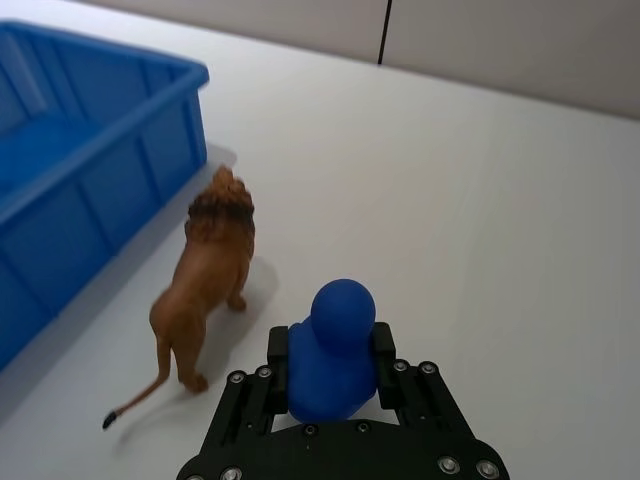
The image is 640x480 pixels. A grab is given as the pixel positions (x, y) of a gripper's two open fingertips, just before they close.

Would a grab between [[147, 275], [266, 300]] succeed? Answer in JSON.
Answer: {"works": true}

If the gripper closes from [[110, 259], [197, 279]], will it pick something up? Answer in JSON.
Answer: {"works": false, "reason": "finger_hits_object"}

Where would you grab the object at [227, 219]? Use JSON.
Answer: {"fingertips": [[154, 287], [246, 316]]}

